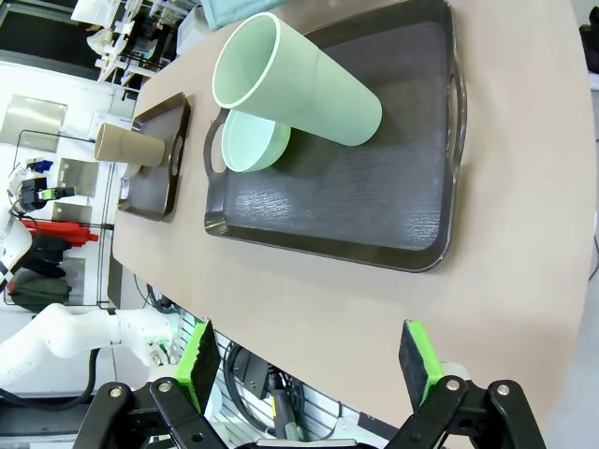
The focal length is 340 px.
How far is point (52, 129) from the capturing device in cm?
311.7

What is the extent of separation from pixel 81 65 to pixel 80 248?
2.34 meters

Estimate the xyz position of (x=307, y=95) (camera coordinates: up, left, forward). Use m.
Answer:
(0.109, -0.003, 0.256)

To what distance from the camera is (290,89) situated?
0.24 m

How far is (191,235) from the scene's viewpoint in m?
0.61

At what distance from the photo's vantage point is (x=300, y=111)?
26.7cm

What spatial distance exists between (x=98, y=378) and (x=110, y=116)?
11.020ft

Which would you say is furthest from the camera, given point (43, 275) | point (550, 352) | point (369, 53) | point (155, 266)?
point (43, 275)

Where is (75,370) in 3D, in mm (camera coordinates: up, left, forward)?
(-1755, 2895, 3373)

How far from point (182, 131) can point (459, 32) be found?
22.04 inches

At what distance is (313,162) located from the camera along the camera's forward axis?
15.89 inches

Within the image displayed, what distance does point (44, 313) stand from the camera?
723 millimetres

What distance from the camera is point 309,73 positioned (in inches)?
9.71

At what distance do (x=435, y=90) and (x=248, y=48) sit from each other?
0.18 metres

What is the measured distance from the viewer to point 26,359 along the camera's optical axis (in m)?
0.63

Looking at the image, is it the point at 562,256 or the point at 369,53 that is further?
the point at 369,53

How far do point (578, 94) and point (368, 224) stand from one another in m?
0.25

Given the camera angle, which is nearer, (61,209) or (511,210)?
(511,210)

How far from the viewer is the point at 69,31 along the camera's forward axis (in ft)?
9.95

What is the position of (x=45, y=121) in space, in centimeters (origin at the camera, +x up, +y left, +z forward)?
(131.6, 304.1, 302.5)

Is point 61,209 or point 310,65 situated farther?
point 61,209

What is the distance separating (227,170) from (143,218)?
39.7 centimetres

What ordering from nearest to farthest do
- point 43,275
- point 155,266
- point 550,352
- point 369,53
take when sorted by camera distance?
1. point 550,352
2. point 369,53
3. point 155,266
4. point 43,275
